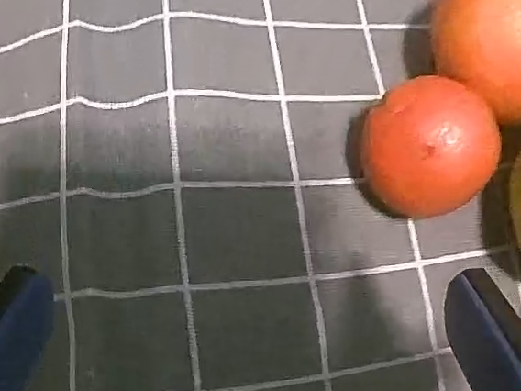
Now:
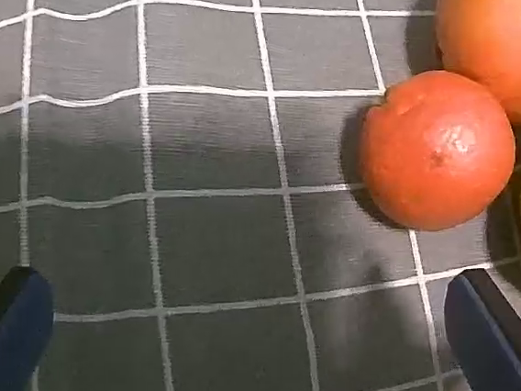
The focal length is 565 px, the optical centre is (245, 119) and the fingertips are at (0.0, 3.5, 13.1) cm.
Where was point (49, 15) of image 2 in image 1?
[82, 26]
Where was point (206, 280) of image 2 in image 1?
[225, 261]
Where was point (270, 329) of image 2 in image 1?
[283, 307]
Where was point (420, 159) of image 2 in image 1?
[414, 152]
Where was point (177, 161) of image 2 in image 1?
[199, 156]
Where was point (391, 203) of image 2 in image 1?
[389, 192]
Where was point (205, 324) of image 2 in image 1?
[225, 301]
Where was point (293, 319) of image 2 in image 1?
[305, 297]
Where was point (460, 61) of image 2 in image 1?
[451, 67]
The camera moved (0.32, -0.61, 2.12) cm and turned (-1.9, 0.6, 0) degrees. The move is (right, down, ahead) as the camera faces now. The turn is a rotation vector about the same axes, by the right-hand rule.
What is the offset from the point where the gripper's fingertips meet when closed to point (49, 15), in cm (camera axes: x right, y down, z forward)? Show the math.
Same point in image 1: (82, 26)
Lens distortion: too large to triangulate
Estimated depth ≈ 17.8 cm
Right of the camera ≈ -6.6 cm
Down from the camera ≈ -3.5 cm
Offset = (right, down, depth) - fingertips = (-6.6, -3.5, 17.8) - (0.0, 3.5, 13.1) = (-6.6, -7.0, 4.7) cm
Would the fingertips close on that exact spot? no
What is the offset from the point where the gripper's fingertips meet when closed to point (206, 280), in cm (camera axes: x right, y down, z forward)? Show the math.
Same point in image 1: (225, 261)
Lens distortion: small
With the camera's turn undone = (225, 261) rotated by (1.9, -0.6, 0) degrees = (219, 241)
Parallax in y = 241 - 280 = -39 px
Pixels from centre = 241 - 119 = 122 px
Depth = (focal length · move down - pixels from centre · move ahead) / parallax = (565 · (-0.61) - 122 · 2.12) / (-39) = (-344.65 - 258.64) / (-39) = -603.29 / (-39) = 15.5 cm
Right of the camera ≈ -1.1 cm
Down from the camera ≈ 4.6 cm
Offset = (right, down, depth) - fingertips = (-1.1, 4.6, 15.5) - (0.0, 3.5, 13.1) = (-1.1, 1.1, 2.4) cm
Would the fingertips close on that exact spot? no
